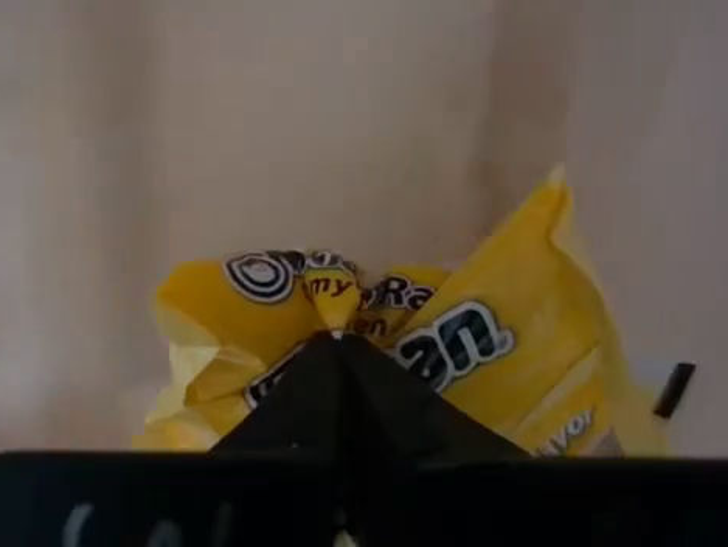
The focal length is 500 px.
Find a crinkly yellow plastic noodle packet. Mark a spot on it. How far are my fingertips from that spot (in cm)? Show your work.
Where the fingertips would meet: at (343, 361), depth ≈ 11.0 cm
Crinkly yellow plastic noodle packet: at (495, 328), depth ≈ 11.0 cm
Forward = object depth − fingertip depth = 11.0 − 11.0 = 0.0 cm
Right of the fingertips ≈ 3.3 cm
Down from the fingertips ≈ -0.7 cm
Total distance = √(forward² + right² + down²) = √(0.0² + 3.3² + (-0.7)²) = 3.4 cm
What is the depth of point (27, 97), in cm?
16.1
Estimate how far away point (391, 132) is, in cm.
14.4
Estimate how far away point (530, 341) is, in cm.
11.1
